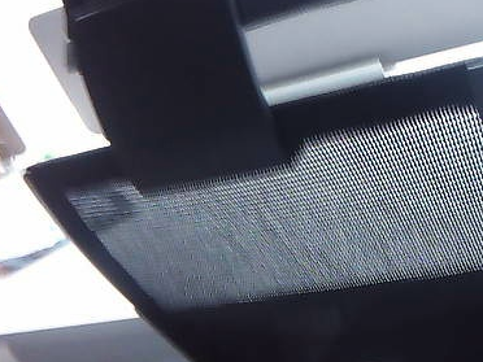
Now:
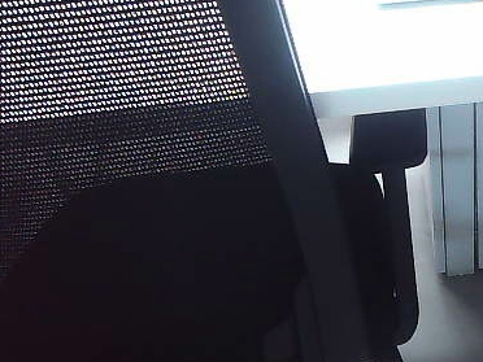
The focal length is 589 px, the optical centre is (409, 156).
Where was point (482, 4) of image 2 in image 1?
out of view
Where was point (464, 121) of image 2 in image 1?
out of view
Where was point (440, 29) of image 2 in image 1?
out of view
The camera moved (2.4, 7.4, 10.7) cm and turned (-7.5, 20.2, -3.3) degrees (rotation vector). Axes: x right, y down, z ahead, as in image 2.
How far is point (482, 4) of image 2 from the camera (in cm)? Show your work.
Match in image 1: out of view, so can't triangulate
Estimated depth ≈ 60.3 cm
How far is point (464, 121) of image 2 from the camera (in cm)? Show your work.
Match in image 1: out of view, so can't triangulate
Estimated depth ≈ 115.3 cm
